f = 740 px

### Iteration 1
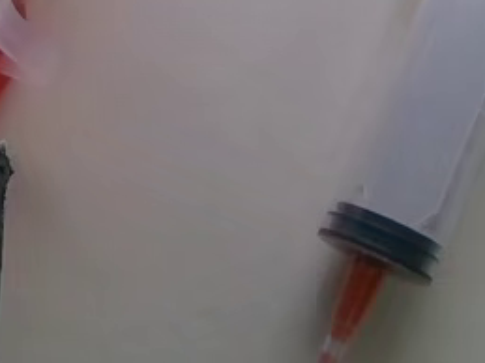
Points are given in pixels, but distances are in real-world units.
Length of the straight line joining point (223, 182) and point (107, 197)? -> 3.6 cm

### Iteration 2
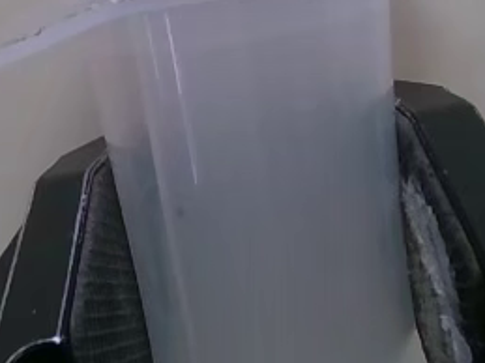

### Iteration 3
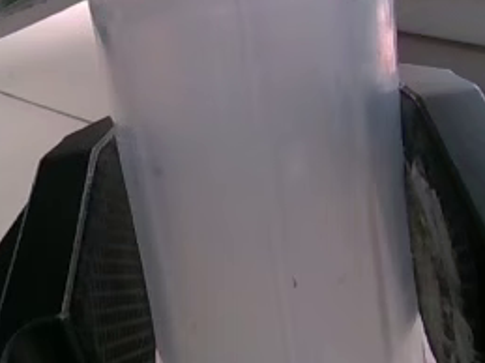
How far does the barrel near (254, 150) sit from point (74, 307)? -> 2.7 cm
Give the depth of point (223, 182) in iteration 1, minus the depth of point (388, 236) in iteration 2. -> 14.3 cm
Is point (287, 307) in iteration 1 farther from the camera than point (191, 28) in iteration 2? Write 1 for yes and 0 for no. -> 1
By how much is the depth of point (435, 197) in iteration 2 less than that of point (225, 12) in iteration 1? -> 16.7 cm
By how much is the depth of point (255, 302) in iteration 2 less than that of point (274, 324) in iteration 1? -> 13.5 cm
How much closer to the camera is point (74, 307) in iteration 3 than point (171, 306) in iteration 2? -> 2.0 cm
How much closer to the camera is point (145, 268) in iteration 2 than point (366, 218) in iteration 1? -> 12.1 cm
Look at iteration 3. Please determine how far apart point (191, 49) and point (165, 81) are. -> 0.5 cm
